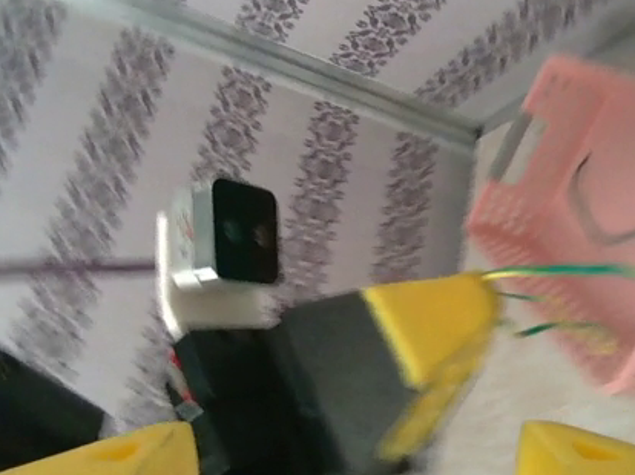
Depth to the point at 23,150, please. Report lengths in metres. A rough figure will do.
about 0.72 metres
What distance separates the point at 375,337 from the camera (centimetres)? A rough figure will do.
about 18 centimetres
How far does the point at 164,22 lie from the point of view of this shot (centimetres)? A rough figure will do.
about 79 centimetres
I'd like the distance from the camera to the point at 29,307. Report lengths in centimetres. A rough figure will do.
about 69 centimetres
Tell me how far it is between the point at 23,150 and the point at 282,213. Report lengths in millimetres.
about 318 millimetres
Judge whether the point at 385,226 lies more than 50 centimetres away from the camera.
yes
